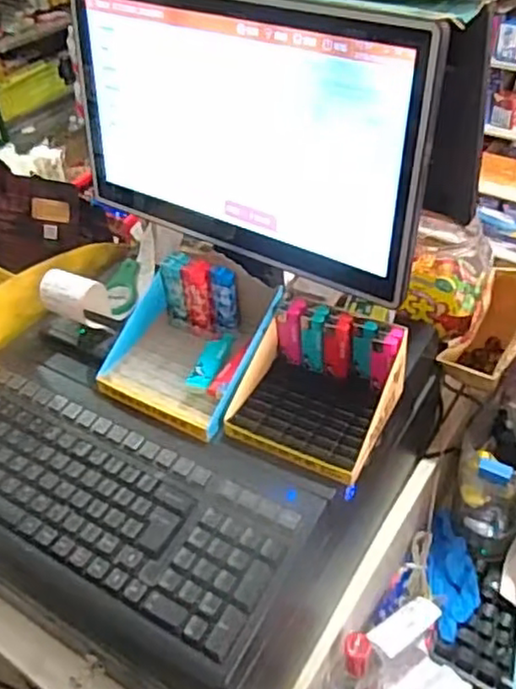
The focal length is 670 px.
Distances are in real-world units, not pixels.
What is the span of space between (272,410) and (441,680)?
1.204ft

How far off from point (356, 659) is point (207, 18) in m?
0.594

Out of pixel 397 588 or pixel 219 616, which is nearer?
pixel 219 616

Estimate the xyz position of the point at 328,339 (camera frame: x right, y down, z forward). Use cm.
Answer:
(6.5, -0.6, 61.5)

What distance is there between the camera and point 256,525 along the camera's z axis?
0.552m

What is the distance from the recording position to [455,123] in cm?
58.5

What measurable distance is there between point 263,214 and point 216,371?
15.7cm

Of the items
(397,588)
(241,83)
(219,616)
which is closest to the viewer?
(219,616)

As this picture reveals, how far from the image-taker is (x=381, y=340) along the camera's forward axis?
23.01 inches

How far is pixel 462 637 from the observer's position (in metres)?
0.762

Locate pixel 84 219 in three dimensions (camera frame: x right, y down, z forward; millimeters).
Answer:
(-217, -159, 844)

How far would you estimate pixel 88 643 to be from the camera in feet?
2.014

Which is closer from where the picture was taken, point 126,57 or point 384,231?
point 384,231

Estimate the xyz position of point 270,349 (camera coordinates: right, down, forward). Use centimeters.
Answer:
(1.3, 0.3, 64.7)

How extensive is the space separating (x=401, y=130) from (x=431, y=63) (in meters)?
0.060

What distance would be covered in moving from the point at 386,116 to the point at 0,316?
0.460m

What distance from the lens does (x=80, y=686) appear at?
62.4 centimetres

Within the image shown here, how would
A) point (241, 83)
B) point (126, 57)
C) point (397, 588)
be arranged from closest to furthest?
point (241, 83) < point (126, 57) < point (397, 588)

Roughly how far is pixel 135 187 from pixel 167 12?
0.661 feet

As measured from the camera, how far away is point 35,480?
24.01 inches

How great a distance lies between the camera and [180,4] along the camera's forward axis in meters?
0.563

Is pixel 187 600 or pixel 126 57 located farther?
pixel 126 57

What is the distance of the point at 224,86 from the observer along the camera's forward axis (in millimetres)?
586
